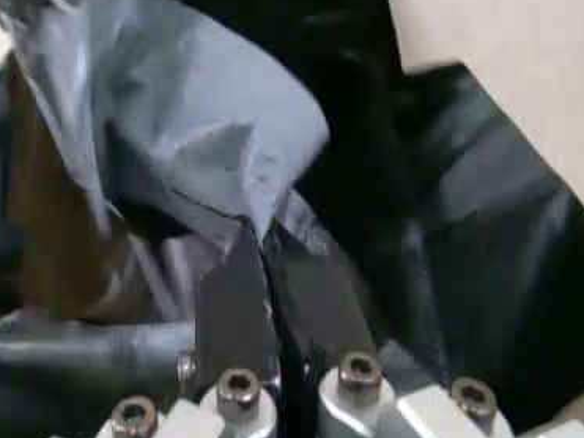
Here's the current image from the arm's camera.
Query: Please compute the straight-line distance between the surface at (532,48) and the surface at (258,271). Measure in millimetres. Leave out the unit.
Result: 417
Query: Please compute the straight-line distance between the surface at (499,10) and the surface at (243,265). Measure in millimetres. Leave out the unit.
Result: 398
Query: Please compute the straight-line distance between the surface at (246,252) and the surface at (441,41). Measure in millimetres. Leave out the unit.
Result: 386
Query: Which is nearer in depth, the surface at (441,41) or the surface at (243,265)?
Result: surface at (243,265)
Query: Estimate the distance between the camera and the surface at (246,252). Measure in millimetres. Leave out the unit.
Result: 125
